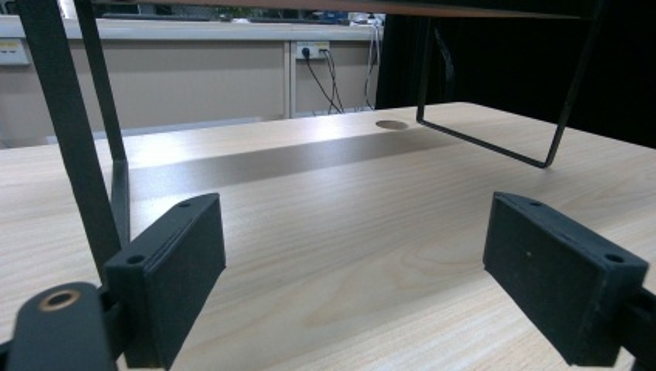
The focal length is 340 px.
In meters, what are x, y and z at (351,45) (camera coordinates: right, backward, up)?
(0.115, -1.488, 0.622)

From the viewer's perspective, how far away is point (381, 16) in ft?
5.350

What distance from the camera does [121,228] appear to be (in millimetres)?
203

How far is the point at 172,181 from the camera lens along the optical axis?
267 millimetres

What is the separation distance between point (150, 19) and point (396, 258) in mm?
1526

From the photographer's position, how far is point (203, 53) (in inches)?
48.27

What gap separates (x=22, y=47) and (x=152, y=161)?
45.63 inches

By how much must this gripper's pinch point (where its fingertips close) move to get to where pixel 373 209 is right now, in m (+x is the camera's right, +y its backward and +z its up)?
(0.024, -0.134, -0.011)

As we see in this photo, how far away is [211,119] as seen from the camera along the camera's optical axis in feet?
4.394

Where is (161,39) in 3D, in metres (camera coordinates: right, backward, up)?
(-0.563, -1.139, 0.499)

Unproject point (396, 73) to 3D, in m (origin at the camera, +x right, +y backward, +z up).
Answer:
(0.288, -1.362, 0.455)

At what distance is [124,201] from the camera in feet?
0.761

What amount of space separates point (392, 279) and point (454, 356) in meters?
0.049

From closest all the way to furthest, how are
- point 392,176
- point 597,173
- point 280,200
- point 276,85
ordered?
point 280,200 < point 392,176 < point 597,173 < point 276,85

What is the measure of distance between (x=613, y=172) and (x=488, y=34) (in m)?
0.886

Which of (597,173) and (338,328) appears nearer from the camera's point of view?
(338,328)

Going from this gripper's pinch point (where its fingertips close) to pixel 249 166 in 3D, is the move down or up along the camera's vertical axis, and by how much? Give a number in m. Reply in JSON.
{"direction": "up", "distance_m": 0.024}

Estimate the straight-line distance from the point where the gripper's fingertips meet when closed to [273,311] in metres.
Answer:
0.072

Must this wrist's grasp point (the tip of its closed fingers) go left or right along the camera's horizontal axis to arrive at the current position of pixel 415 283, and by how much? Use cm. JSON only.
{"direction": "right", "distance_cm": 3.6}

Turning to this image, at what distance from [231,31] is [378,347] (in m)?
1.310

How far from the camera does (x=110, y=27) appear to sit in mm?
1112

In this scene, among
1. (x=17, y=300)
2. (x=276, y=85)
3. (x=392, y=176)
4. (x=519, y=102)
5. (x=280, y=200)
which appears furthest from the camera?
(x=276, y=85)

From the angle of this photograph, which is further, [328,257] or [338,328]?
[328,257]

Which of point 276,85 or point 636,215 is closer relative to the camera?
point 636,215

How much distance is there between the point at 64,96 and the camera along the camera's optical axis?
12.7cm

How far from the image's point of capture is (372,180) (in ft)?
0.970

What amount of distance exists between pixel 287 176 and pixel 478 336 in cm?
19.0
